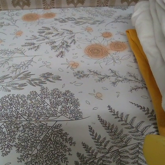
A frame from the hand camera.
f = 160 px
The Euclidean distance from the gripper fingertips to the orange shirt at x=147, y=80 is 16.0 centimeters.
